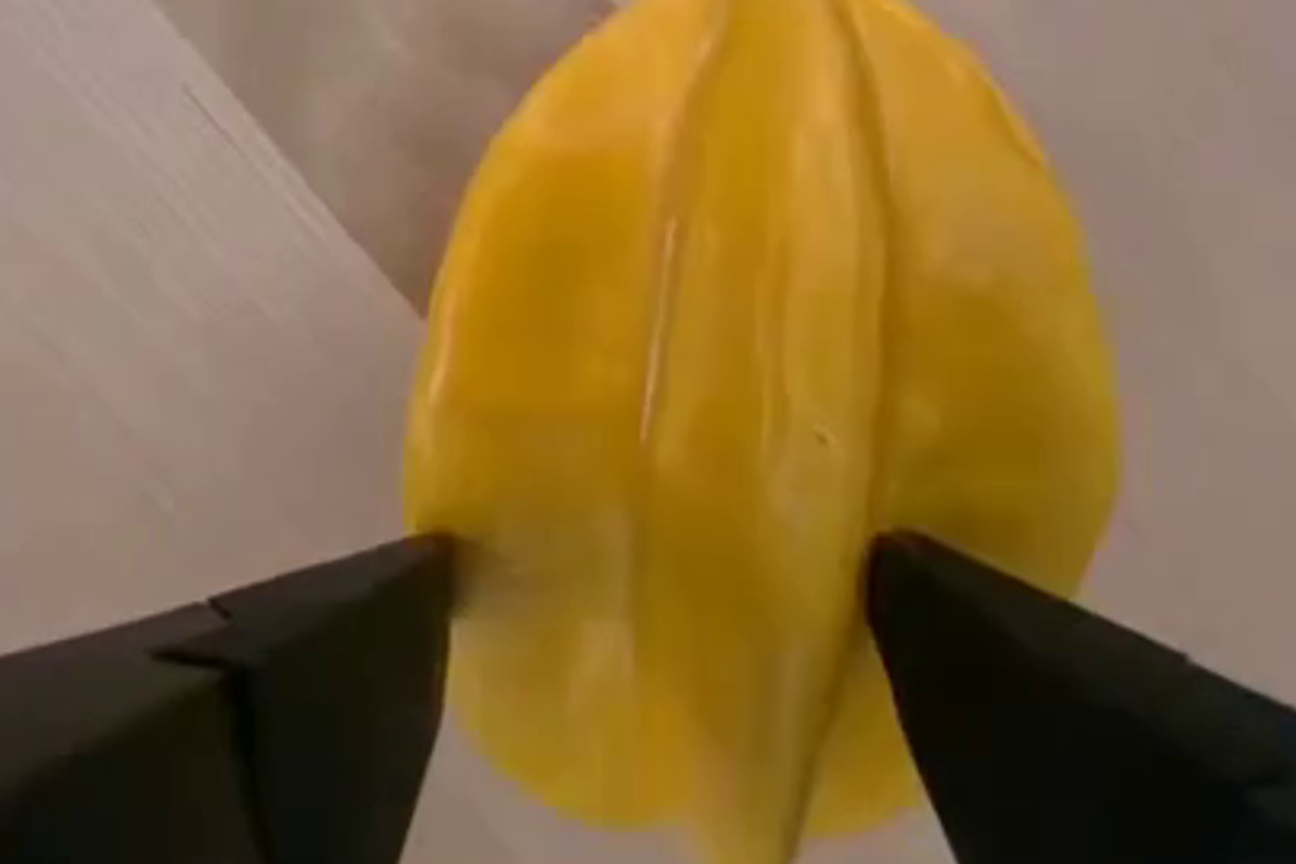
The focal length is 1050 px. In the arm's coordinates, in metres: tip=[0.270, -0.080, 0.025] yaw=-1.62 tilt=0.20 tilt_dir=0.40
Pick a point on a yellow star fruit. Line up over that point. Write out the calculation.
Yellow star fruit: pixel (760, 411)
Spot straight below the gripper: (679, 591)
Error right in the picture ≈ 0.007 m
Error up in the picture ≈ 0.020 m
Picture right, in the arm's axes = (cos(yaw), sin(yaw)) = (cos(-1.62), sin(-1.62)) = (-0.049, -0.999)
Picture up, in the arm's axes = (-sin(yaw), cos(yaw)) = (0.999, -0.049)
Move = error right * picture right + error up * picture up = 0.007 * (-0.049, -0.999) + 0.020 * (0.999, -0.049) = (0.020, -0.008) m
Goal = tip + move = (0.270, -0.080) + (0.020, -0.008) = (0.290, -0.088) m
Distance to move = sqrt(0.020^2 + (-0.008)^2) = 0.022 m
Lined up before moving (within 0.02 m)? 0.022 >= 0.02, so no
